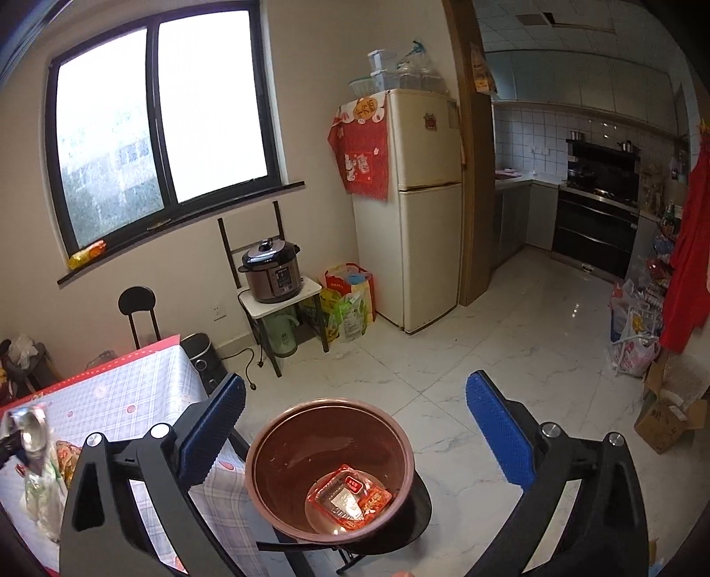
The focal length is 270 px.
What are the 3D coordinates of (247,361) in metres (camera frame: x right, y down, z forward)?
(-0.663, 0.416, 1.585)

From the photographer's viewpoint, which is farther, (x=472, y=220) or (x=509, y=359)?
(x=472, y=220)

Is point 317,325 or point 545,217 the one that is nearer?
point 317,325

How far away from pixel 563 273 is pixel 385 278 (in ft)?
6.143

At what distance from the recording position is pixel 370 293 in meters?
1.727

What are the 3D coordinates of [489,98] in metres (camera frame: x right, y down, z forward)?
(0.857, -1.239, 1.224)

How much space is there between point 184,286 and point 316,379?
2.988 ft

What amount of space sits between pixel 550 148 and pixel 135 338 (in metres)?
3.962

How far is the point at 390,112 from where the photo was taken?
1039mm

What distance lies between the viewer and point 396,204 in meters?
1.284

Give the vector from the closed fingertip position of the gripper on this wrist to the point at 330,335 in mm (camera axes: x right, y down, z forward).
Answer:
(-139, 207, 1523)

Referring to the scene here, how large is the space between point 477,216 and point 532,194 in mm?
1394

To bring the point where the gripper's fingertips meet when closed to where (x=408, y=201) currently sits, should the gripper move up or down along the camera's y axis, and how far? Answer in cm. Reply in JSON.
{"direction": "up", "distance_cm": 48.1}

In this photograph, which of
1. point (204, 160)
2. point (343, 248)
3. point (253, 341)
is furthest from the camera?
point (343, 248)

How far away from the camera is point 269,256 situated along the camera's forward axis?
1.194 meters

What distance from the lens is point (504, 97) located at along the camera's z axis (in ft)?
6.999

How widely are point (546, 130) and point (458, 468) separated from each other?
3.361 meters

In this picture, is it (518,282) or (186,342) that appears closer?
(186,342)

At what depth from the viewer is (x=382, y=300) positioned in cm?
174.8

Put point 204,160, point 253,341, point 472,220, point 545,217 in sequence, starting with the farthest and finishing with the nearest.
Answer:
point 545,217, point 253,341, point 472,220, point 204,160

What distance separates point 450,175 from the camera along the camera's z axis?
1.326 metres

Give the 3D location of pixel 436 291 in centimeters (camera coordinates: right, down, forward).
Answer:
(50.6, -2.4, 161.7)

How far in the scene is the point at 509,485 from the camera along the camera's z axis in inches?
29.40

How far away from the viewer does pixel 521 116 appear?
225.9 centimetres

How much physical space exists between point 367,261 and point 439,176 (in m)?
0.693

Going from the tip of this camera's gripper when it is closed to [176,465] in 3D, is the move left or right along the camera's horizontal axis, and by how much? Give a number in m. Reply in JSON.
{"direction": "left", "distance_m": 0.053}

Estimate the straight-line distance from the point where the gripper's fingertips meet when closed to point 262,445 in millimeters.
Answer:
366
